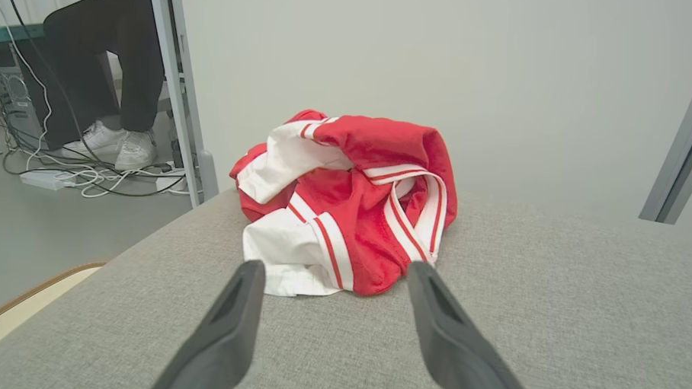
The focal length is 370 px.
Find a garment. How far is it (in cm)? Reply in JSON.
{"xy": [346, 178], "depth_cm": 31.6}
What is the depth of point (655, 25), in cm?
54.2
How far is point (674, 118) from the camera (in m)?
0.589
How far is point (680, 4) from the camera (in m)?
0.518
